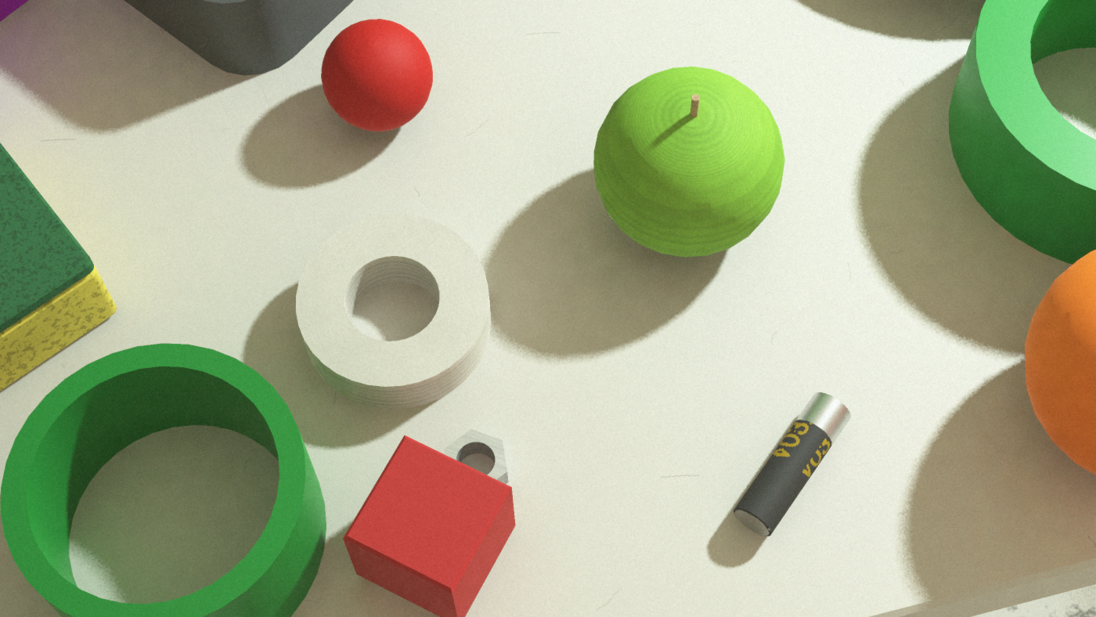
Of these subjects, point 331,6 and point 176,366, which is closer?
point 176,366

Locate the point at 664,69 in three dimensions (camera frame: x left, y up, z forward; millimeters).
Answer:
(-43, 89, 637)

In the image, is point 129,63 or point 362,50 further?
point 129,63

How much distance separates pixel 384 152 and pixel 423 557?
6.73 inches

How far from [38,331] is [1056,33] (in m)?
0.374

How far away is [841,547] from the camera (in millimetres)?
555

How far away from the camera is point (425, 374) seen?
563 mm

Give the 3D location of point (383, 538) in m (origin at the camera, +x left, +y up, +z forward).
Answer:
(0.050, -0.069, 0.519)

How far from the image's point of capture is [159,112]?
0.632 m

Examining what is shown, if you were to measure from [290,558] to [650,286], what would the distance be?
0.529ft

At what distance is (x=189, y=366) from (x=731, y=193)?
181 mm

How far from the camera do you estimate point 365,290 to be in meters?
0.596

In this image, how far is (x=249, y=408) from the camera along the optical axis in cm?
54.0

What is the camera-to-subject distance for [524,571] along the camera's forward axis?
553 millimetres

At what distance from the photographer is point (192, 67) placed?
641 mm

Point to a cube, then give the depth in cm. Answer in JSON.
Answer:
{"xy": [430, 529], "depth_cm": 52.0}

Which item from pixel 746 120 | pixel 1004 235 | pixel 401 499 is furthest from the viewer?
pixel 1004 235

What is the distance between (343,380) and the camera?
0.567 m
